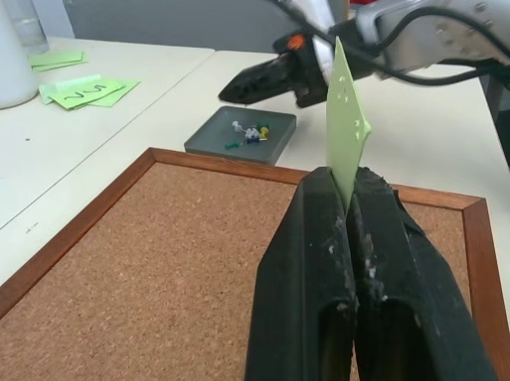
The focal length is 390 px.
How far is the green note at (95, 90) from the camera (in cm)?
48.3
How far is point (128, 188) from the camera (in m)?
0.331
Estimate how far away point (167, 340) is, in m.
0.213
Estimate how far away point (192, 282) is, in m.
0.246
